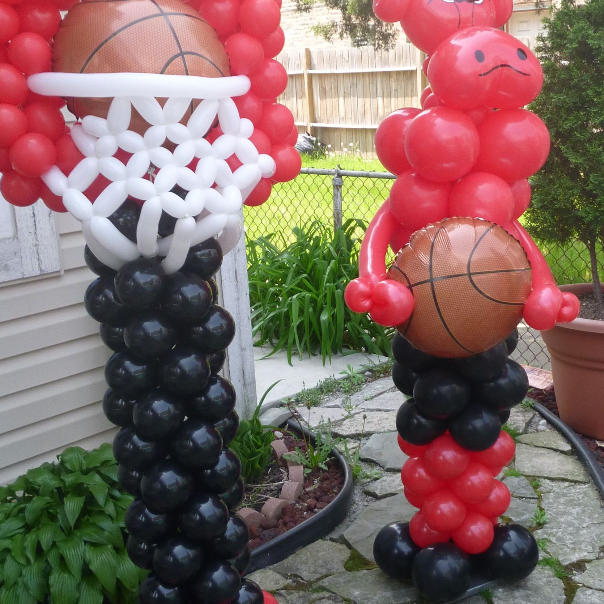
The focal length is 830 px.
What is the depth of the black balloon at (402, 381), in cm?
274.2
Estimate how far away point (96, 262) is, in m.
2.182
